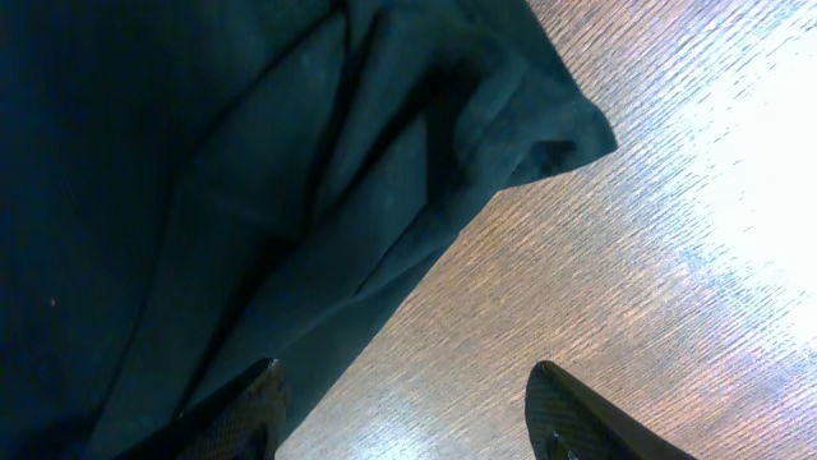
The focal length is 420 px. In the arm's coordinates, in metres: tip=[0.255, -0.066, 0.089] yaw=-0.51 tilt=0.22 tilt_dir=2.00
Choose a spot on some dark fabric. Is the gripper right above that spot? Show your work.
Dark fabric: pixel (262, 147)
Spot straight below the gripper: (442, 252)
Offset right in the image: about -0.081 m
Offset up in the image: about 0.042 m
Image right, in the arm's axes = (cos(yaw), sin(yaw)) = (cos(-0.51), sin(-0.51)) = (0.873, -0.488)
Image up, in the arm's axes = (-sin(yaw), cos(yaw)) = (0.488, 0.873)
Move = offset right * image right + offset up * image up = -0.081 * (0.873, -0.488) + 0.042 * (0.488, 0.873) = (-0.050, 0.076) m
Goal = tip + move = (0.255, -0.066) + (-0.050, 0.076) = (0.205, 0.010) m
Length of the move = sqrt((-0.050)^2 + 0.076^2) = 0.091 m
Lined up (within 0.02 m)? 0.091 >= 0.02, so no
